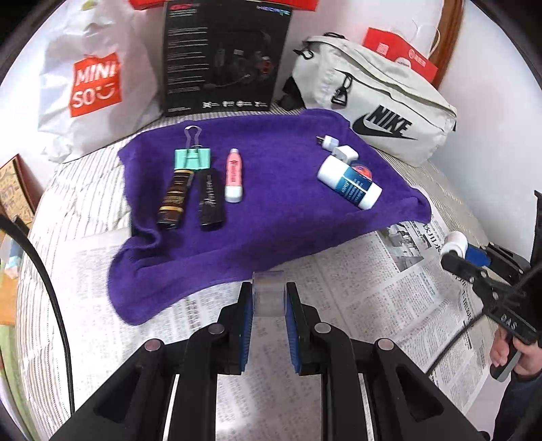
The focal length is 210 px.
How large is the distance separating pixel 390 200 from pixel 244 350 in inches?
10.55

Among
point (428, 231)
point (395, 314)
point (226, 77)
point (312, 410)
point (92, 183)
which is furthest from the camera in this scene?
point (226, 77)

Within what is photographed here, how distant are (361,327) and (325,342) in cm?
11.6

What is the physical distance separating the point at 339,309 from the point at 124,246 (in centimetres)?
18.2

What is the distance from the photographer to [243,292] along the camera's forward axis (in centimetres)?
10.8

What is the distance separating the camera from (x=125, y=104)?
20.9 centimetres

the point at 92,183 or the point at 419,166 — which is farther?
the point at 419,166

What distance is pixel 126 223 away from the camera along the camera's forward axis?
7.14 inches

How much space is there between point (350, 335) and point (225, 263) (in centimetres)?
12.0

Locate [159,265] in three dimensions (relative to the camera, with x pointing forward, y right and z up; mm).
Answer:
(127, -74, -20)

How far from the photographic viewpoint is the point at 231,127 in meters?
0.26

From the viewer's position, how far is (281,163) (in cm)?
26.1

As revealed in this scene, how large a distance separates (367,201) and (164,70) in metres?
0.37

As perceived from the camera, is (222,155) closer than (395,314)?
No

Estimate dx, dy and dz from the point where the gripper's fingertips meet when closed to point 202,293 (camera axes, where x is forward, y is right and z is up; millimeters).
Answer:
(28, -53, -12)

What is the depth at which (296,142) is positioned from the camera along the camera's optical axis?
30.0cm

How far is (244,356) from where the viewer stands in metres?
0.07

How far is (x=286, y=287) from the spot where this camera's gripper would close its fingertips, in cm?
1.8

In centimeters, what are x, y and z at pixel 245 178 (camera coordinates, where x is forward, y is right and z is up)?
(23.3, -2.6, 6.6)

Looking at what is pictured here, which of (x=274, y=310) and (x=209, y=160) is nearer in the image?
(x=274, y=310)

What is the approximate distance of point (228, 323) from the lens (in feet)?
0.28

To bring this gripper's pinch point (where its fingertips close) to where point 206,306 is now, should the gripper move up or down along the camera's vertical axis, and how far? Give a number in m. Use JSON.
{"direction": "down", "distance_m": 0.021}

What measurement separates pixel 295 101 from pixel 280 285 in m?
0.42

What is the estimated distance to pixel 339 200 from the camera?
238 millimetres

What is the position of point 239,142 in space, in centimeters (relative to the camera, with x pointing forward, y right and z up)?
(27.3, -4.0, 13.1)

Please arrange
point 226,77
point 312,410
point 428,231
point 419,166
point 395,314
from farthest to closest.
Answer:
1. point 419,166
2. point 226,77
3. point 428,231
4. point 395,314
5. point 312,410

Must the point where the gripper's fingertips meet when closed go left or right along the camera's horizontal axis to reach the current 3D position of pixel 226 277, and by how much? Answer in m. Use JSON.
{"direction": "left", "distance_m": 0.033}
